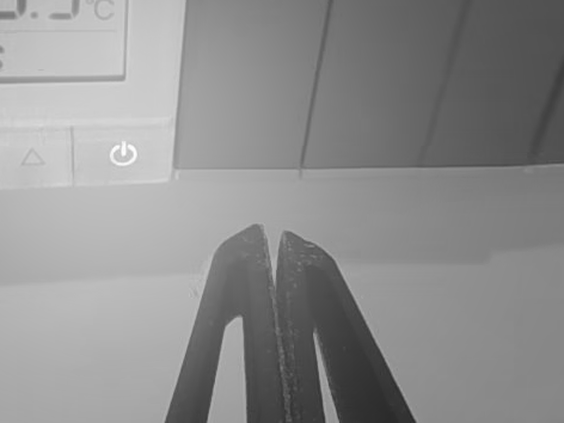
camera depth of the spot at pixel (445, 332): 253 mm
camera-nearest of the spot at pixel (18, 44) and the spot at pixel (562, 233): the spot at pixel (18, 44)
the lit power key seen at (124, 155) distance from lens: 159 mm
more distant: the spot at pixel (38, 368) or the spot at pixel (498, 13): the spot at pixel (38, 368)
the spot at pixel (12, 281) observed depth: 194 mm
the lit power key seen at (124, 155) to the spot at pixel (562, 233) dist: 139 mm
